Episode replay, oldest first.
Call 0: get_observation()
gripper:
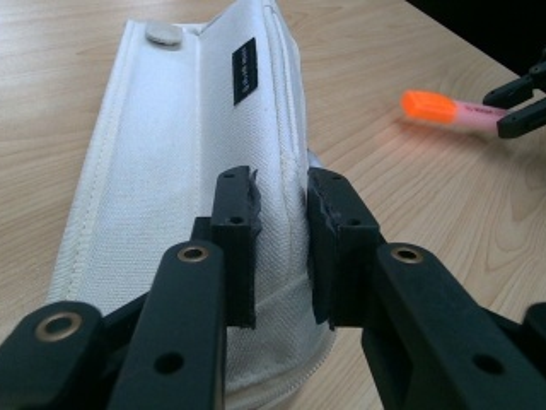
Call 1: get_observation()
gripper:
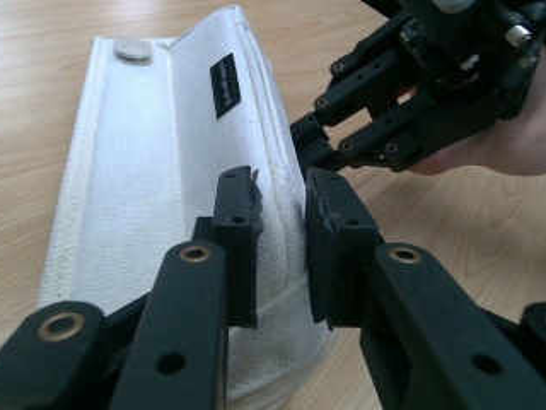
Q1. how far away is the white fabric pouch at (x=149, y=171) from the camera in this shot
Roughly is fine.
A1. I'd estimate 20 centimeters.

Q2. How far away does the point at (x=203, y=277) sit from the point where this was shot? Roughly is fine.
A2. Roughly 7 centimeters from the viewpoint.

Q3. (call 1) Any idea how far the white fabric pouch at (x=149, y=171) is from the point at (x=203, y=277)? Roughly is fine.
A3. Around 14 centimeters, point to point.

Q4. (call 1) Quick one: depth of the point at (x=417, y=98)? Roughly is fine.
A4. Its depth is about 18 centimeters.

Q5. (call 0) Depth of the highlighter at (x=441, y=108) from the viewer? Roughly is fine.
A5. 31 centimeters.

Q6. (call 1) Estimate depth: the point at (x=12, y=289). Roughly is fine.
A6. Somewhere near 15 centimeters.

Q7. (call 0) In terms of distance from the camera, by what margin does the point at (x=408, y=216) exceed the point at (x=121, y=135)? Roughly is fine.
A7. Just about 5 centimeters.

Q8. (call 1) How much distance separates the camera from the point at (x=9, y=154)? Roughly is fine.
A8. Roughly 19 centimeters from the viewpoint.

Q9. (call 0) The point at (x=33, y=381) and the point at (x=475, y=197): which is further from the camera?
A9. It's the point at (x=475, y=197).

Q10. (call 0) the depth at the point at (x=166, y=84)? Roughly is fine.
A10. Around 23 centimeters.

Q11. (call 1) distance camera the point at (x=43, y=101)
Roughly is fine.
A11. That's 22 centimeters.

